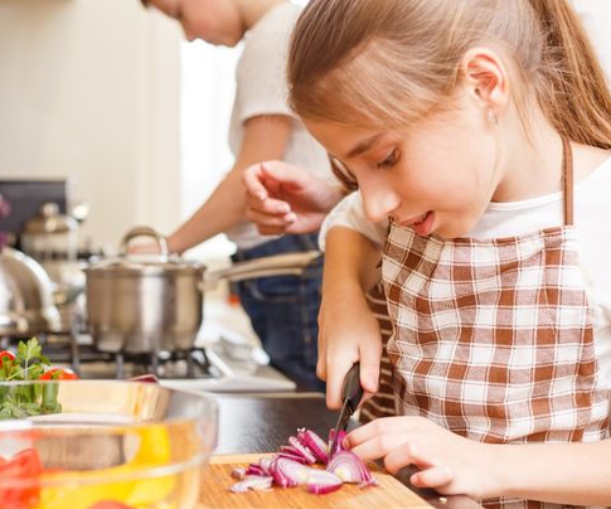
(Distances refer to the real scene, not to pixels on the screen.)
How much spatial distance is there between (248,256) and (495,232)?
1067 millimetres

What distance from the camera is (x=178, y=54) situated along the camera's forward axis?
12.6 feet

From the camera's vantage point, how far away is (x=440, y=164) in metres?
0.88

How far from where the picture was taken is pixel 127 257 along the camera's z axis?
5.33ft

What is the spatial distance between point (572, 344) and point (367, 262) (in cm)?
29

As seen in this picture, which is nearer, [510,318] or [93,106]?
[510,318]

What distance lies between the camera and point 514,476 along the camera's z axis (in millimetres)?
853

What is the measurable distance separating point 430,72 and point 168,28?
3.04 m

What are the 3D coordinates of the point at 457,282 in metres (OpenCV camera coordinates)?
(0.14, 0.03, 1.00)

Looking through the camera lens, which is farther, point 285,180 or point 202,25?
point 202,25

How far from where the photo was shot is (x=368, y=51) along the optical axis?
0.89 metres

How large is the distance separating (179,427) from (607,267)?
0.49 meters

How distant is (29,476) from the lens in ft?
1.84

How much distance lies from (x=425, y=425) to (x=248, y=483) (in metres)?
0.16

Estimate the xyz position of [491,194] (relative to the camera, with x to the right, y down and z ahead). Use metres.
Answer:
(0.16, -0.05, 0.95)

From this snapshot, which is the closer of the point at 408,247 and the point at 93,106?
the point at 408,247

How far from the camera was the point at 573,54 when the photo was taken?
102 cm

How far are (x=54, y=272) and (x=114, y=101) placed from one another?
0.96 metres

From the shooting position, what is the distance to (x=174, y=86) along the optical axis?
385 cm

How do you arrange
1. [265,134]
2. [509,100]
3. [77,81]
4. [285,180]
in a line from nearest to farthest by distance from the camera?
[509,100] < [285,180] < [265,134] < [77,81]

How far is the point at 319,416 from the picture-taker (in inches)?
48.2

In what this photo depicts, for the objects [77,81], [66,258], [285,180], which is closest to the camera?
[285,180]

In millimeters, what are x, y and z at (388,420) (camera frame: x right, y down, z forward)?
(65, 130, 866)
